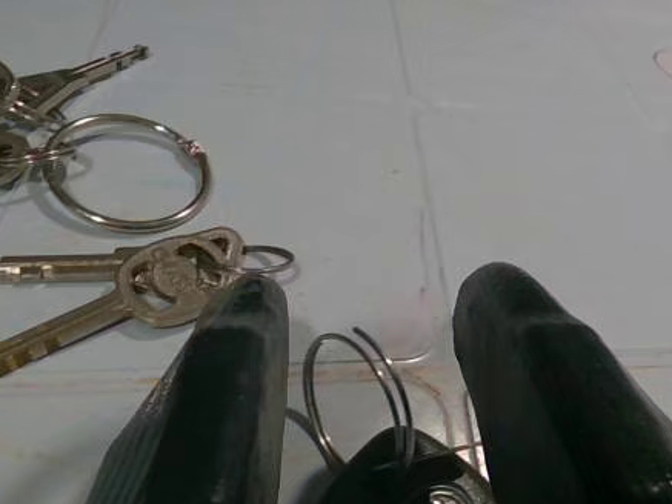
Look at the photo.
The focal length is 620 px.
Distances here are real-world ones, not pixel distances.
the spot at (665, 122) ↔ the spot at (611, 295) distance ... 0.131 metres.
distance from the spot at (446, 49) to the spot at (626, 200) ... 0.099 metres.
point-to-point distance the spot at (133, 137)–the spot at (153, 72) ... 0.035 metres.
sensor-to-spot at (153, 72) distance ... 0.198 metres.
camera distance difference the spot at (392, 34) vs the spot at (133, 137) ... 0.090 metres.
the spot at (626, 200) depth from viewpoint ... 0.217 metres.
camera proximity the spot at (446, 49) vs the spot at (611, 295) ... The spot at (611, 295).
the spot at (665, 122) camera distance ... 0.270 metres.
